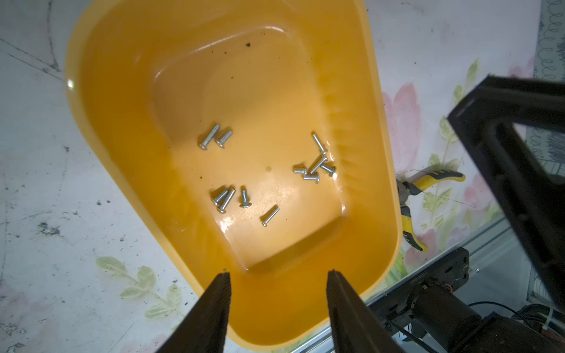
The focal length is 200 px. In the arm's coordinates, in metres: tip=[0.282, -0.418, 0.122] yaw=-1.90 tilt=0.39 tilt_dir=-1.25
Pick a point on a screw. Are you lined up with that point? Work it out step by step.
Screw: at (204, 142)
Spot straight below the gripper: (245, 203)
Gap right in the picture ≈ -0.032 m
Gap up in the picture ≈ 0.056 m
Picture right, in the arm's axes = (cos(yaw), sin(yaw)) = (cos(-1.90), sin(-1.90)) = (-0.323, -0.946)
Picture up, in the arm's axes = (-sin(yaw), cos(yaw)) = (0.946, -0.323)
Move = gap right * picture right + gap up * picture up = -0.032 * (-0.323, -0.946) + 0.056 * (0.946, -0.323) = (0.063, 0.012) m
Target = tip + move = (0.282, -0.418) + (0.063, 0.012) = (0.345, -0.406) m
Distance to move = sqrt(0.063^2 + 0.012^2) = 0.064 m
Lined up (within 0.02 m)? 0.064 >= 0.02, so no
